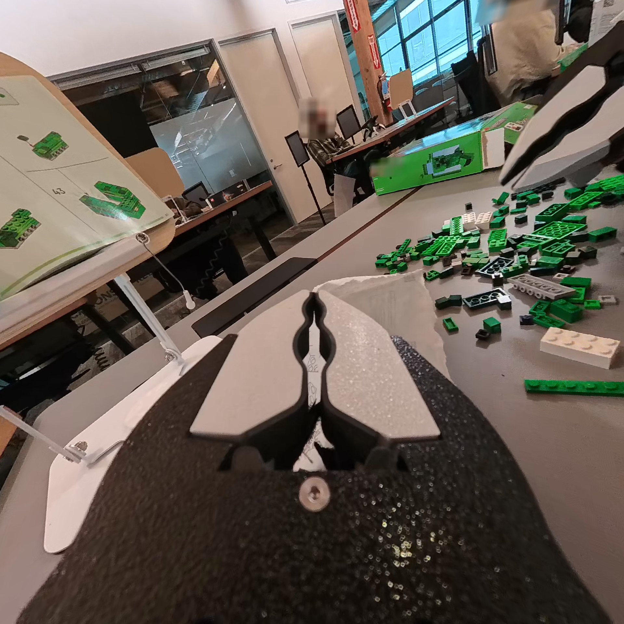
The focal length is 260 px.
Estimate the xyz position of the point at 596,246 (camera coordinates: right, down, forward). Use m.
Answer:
(0.259, -0.060, 0.238)

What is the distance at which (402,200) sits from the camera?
1.987 ft

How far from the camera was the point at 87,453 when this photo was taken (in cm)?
28.4

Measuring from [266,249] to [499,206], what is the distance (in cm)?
191.0

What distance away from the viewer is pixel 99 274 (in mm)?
248

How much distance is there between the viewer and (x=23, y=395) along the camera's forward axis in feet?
5.003

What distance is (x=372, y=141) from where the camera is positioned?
2236 mm

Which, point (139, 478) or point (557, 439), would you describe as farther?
point (557, 439)

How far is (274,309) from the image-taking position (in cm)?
11.1

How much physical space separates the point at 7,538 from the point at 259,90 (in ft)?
15.712

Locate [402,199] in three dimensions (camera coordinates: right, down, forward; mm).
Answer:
(210, -260, 606)

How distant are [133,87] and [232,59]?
1.327 meters

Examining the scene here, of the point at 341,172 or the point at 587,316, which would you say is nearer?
the point at 587,316

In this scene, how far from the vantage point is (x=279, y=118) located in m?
3.914

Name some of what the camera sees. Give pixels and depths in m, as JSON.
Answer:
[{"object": "instruction booklet", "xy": [50, 189], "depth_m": 0.240}, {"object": "white paper bag", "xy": [388, 304], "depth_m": 0.142}, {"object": "green box", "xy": [439, 165], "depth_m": 0.575}]

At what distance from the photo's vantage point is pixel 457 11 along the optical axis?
14.918 feet

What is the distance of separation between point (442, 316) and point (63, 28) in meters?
4.319

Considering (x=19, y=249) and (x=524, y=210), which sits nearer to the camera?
(x=19, y=249)
